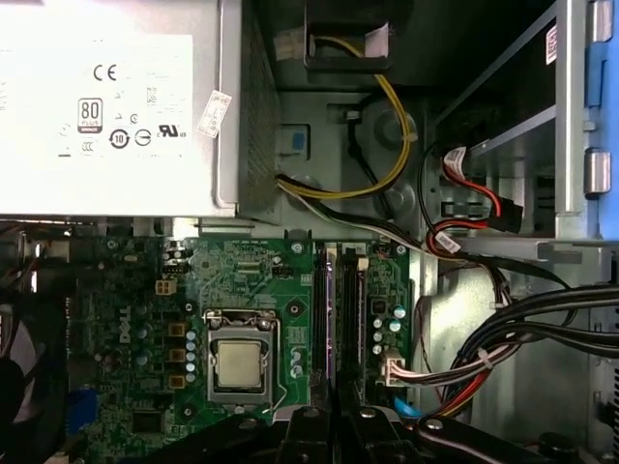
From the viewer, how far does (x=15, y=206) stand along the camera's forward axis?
0.430ft

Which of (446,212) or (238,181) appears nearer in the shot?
(238,181)

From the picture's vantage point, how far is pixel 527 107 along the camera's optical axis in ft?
0.503

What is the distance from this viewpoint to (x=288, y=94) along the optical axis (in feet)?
0.920

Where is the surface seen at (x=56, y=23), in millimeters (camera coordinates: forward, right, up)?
(129, -86, 73)

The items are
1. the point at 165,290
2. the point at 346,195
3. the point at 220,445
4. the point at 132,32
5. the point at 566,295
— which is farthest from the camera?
the point at 165,290

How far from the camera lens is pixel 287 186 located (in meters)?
0.256

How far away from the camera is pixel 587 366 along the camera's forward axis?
0.287 m

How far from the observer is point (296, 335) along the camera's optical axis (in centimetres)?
27.0

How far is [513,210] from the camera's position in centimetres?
19.5

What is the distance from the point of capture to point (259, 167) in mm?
178

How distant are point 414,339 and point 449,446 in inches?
7.41

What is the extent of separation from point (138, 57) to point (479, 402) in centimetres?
30.8

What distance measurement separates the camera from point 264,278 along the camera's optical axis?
0.271 m

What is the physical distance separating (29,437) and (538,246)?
10.14 inches

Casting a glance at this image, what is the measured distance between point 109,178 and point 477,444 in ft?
0.445

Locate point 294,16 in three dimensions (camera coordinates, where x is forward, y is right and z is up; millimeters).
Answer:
(161, -6, 93)

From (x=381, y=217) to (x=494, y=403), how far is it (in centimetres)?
16.6

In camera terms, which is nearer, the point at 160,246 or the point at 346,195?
the point at 346,195

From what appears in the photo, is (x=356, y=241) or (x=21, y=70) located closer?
(x=21, y=70)

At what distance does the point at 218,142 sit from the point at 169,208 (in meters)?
0.028

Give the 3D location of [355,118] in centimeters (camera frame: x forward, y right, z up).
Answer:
(27.5, 3.4, 8.5)

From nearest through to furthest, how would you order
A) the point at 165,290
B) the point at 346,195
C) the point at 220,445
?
the point at 220,445 < the point at 346,195 < the point at 165,290
